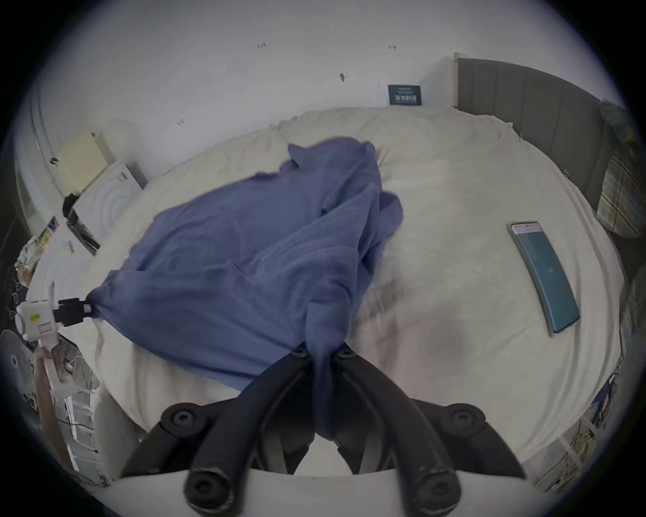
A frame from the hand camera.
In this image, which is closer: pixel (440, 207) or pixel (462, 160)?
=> Pixel (440, 207)
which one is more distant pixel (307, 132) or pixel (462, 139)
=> Pixel (307, 132)
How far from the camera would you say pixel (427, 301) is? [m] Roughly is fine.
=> 0.16 m
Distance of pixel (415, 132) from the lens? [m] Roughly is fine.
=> 0.38 m
